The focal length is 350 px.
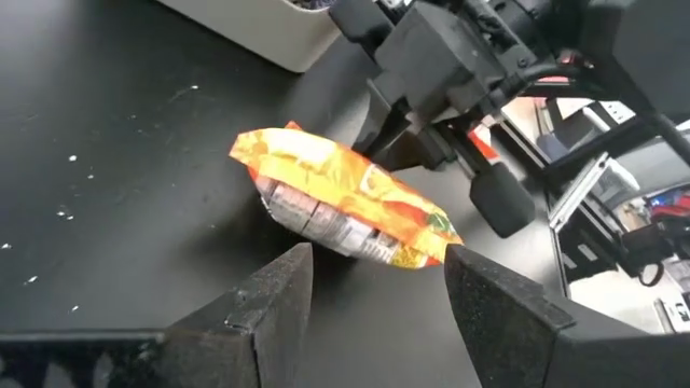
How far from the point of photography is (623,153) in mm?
534

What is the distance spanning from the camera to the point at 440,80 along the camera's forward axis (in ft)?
0.511

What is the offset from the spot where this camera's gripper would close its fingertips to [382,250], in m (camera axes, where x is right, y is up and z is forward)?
(0.007, -0.008, 0.067)

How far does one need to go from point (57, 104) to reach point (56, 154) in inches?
1.25

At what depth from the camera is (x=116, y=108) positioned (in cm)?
19.7

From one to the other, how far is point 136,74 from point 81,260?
0.407 ft

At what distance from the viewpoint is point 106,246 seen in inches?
6.27

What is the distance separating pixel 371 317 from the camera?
23.6 centimetres

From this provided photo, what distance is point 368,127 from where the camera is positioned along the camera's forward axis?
0.236 meters

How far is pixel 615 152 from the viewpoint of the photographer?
1.764ft

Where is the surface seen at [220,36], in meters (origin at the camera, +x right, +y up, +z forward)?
(-0.105, 0.133, 0.286)

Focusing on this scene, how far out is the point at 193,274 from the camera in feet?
0.583

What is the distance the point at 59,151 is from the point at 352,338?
0.187 meters

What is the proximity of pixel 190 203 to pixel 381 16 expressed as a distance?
0.531 ft

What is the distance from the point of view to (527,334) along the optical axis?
0.065m

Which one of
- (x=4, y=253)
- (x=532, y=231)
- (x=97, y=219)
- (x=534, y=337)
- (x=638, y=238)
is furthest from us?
(x=638, y=238)

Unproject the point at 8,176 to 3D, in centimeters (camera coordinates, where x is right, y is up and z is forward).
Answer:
(-14.7, 0.9, 15.0)

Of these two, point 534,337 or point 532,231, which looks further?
point 532,231

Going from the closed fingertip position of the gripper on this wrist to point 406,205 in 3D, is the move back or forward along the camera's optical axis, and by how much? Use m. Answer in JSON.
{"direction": "forward", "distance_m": 0.060}

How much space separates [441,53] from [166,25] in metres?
0.211

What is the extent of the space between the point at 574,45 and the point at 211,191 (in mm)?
207

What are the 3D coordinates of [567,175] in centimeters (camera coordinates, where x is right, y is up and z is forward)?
(36.4, 3.6, 57.4)

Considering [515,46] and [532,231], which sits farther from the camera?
[532,231]

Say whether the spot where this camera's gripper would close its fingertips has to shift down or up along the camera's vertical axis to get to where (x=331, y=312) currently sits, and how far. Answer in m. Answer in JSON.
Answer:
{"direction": "down", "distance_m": 0.053}

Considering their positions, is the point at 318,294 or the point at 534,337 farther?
the point at 318,294

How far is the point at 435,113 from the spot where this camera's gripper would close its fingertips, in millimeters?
86

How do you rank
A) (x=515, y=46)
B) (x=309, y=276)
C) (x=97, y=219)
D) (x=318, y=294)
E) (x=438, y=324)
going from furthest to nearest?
(x=438, y=324) > (x=318, y=294) > (x=515, y=46) > (x=97, y=219) > (x=309, y=276)
